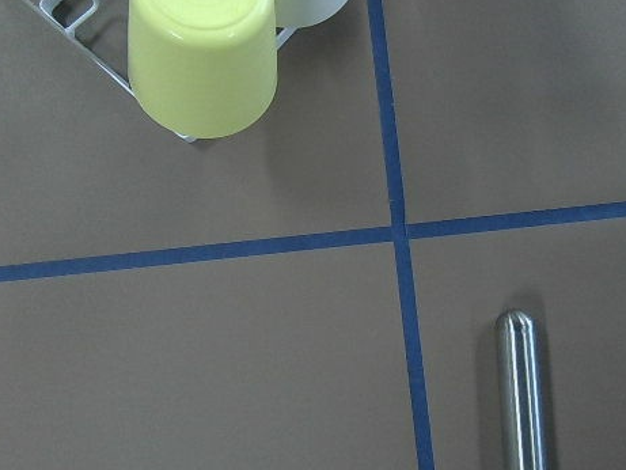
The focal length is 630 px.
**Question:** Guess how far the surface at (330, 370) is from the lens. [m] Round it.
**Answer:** 0.40 metres

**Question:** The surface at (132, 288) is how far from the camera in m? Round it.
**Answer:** 0.41 metres

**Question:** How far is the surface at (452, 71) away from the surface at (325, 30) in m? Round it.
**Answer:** 0.09 metres

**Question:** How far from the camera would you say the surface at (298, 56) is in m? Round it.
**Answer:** 0.41 metres

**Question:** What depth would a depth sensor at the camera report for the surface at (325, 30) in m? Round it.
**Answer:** 0.41 metres

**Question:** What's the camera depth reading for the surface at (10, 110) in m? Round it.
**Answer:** 0.42 metres

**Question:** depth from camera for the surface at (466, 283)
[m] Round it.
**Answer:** 0.40 metres

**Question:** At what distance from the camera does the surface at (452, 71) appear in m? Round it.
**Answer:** 0.40 metres

